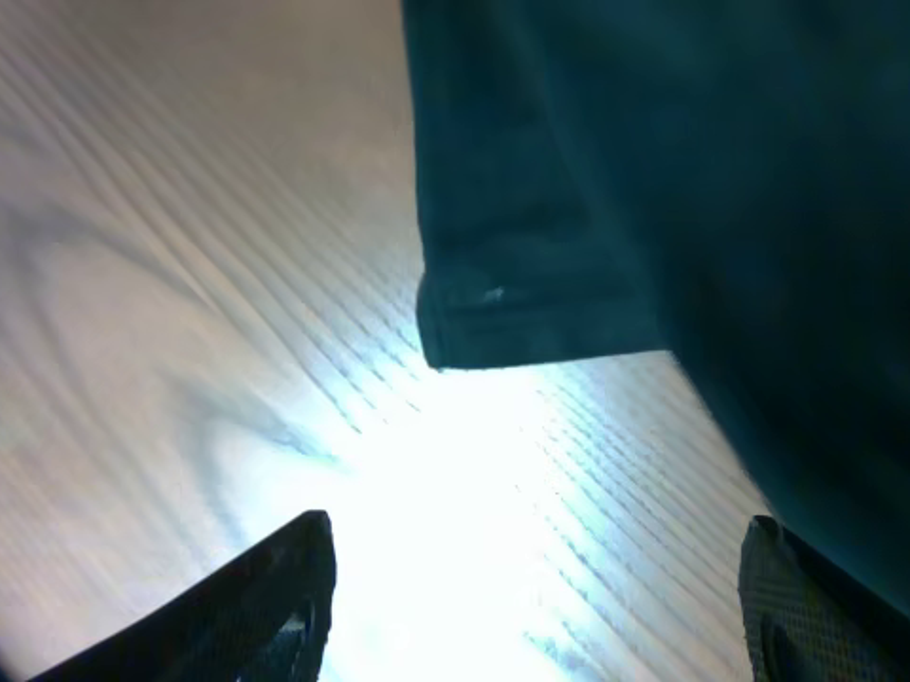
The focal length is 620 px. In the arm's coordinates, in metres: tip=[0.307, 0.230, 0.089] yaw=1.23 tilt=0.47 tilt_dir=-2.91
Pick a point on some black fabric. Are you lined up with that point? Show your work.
Black fabric: at (854, 163)
Spot straight below the gripper: (623, 441)
Offset right in the image ≈ 0.061 m
Offset up in the image ≈ 0.079 m
Image right, in the arm's axes = (cos(yaw), sin(yaw)) = (cos(1.23), sin(1.23)) = (0.334, 0.942)
Image up, in the arm's axes = (-sin(yaw), cos(yaw)) = (-0.942, 0.334)
Move = offset right * image right + offset up * image up = 0.061 * (0.334, 0.942) + 0.079 * (-0.942, 0.334) = (-0.054, 0.084) m
Goal = tip + move = (0.307, 0.230) + (-0.054, 0.084) = (0.253, 0.314) m
Distance to move = sqrt((-0.054)^2 + 0.084^2) = 0.100 m
Lined up (within 0.02 m)? 0.100 >= 0.02, so no
